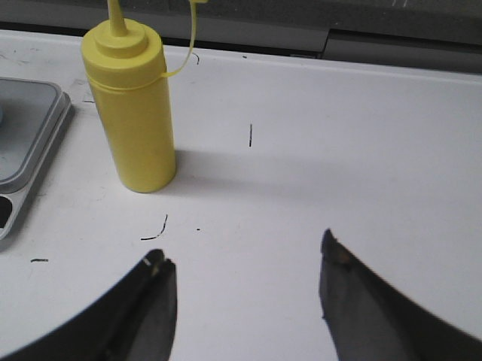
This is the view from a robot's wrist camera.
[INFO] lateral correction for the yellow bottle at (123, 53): left
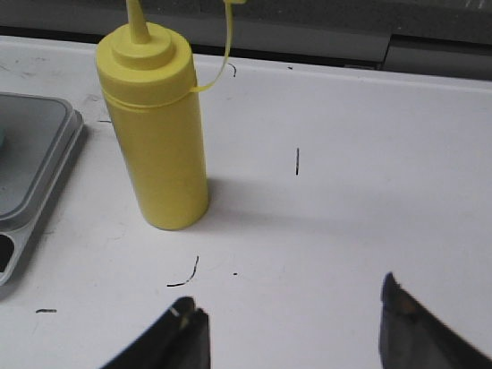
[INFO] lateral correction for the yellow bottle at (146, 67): left
